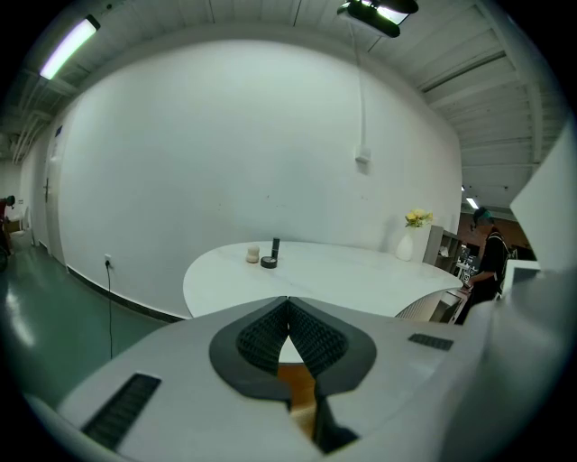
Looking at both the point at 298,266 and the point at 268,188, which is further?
the point at 268,188

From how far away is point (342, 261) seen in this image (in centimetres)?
53.0

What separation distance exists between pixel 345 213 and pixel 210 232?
0.77 metres

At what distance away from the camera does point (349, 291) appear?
310 mm

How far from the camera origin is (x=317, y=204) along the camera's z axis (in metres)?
0.74

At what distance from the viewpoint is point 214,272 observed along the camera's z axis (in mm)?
302

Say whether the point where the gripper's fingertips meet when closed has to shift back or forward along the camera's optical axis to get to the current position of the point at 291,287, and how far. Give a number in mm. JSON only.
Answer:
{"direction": "forward", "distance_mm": 193}

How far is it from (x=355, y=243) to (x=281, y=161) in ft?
2.15

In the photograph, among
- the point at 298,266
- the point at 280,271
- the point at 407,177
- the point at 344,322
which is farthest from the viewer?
the point at 407,177

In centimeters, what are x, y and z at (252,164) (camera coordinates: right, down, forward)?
(-18.5, -34.0, 64.3)

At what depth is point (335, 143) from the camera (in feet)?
2.27

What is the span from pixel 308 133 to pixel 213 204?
64.5cm

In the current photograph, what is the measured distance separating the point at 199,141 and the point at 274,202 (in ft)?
1.74

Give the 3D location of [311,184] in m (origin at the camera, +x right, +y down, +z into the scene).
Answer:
(0.121, -0.254, 0.712)

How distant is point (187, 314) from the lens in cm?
71.5

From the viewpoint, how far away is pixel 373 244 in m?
0.85

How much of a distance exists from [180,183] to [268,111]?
61.2 centimetres

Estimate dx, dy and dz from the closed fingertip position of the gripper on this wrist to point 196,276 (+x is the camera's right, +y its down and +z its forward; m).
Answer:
(-0.221, 0.051, 0.159)

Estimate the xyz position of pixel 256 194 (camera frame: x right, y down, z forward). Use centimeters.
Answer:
(-16.7, -18.8, 67.3)

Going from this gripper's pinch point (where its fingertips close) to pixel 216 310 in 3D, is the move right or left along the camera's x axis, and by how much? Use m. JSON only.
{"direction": "left", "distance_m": 0.129}

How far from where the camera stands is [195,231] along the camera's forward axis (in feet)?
2.13

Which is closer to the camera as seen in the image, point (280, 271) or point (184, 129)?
point (280, 271)

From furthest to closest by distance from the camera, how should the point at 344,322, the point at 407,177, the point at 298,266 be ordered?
the point at 407,177 → the point at 298,266 → the point at 344,322

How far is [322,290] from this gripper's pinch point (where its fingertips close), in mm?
227

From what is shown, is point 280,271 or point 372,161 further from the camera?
point 372,161

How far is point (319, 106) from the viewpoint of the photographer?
63.6 cm

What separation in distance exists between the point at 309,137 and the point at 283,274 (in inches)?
28.29
